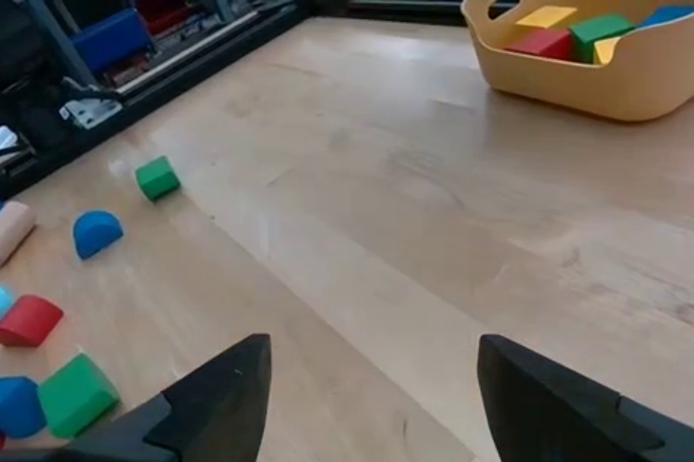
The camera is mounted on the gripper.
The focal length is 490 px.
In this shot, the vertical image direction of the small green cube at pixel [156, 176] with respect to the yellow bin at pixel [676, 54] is down.
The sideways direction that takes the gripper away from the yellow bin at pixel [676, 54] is left.
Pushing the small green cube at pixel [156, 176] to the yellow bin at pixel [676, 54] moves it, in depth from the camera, closer
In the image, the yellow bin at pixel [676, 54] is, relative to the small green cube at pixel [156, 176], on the right.
